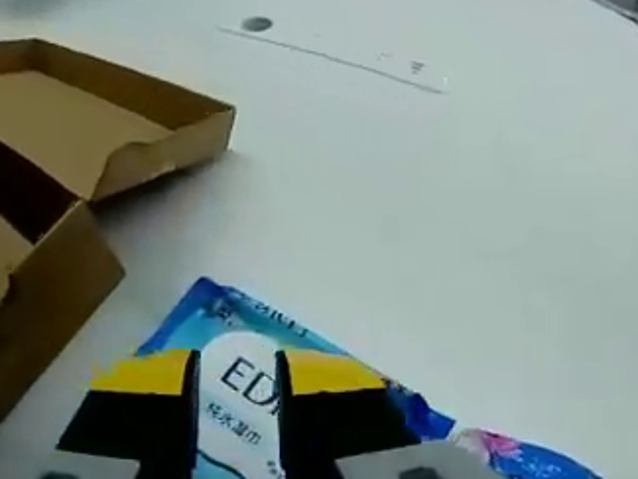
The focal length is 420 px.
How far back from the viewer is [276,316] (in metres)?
0.231

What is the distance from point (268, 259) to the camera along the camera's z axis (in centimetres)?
29.8

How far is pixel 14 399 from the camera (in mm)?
209

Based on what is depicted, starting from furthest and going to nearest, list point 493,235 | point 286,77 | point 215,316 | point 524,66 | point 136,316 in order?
1. point 524,66
2. point 286,77
3. point 493,235
4. point 136,316
5. point 215,316

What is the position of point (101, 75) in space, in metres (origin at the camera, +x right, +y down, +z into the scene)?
(-0.217, -0.163, 0.352)

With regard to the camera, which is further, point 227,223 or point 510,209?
point 510,209

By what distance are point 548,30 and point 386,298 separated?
1.861 ft

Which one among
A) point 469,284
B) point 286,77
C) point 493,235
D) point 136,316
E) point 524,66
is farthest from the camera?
point 524,66

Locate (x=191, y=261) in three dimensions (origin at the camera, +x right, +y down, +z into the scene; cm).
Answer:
(-9.1, 1.7, 29.1)

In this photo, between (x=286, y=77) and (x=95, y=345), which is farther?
(x=286, y=77)

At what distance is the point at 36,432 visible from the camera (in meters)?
0.206

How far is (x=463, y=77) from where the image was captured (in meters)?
0.443

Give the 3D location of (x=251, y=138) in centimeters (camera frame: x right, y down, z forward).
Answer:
(-6.1, -9.1, 36.3)

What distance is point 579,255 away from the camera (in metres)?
0.319

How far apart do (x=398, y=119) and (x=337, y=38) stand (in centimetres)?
15.8

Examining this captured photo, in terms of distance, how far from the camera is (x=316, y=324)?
0.275 meters

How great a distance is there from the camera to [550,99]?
17.32 inches

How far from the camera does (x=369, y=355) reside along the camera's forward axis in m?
0.266

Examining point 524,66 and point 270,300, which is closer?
point 270,300

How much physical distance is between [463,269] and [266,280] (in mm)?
149

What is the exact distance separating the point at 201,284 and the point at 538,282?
25.6 centimetres

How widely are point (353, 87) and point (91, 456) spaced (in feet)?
1.362

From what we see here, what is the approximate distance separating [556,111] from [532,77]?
0.214 ft
